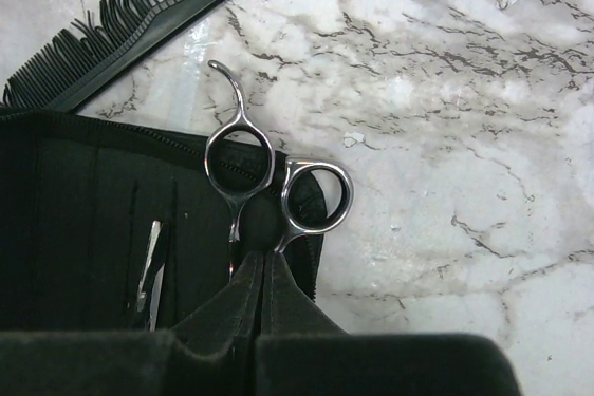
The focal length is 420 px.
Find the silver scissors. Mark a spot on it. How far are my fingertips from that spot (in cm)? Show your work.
Where the fingertips would meet: at (267, 263), depth ≈ 14.9 cm
Silver scissors: at (240, 121), depth ≈ 14.5 cm
Forward = object depth − fingertip depth = 14.5 − 14.9 = -0.4 cm
Right of the fingertips ≈ -0.9 cm
Down from the fingertips ≈ -5.0 cm
Distance = √(forward² + right² + down²) = √((-0.4)² + (-0.9)² + (-5.0)²) = 5.1 cm
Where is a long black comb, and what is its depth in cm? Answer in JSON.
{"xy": [144, 13], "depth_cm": 13.8}
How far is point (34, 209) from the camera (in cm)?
15.2
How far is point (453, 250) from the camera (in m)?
0.161
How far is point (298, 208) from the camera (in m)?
0.153
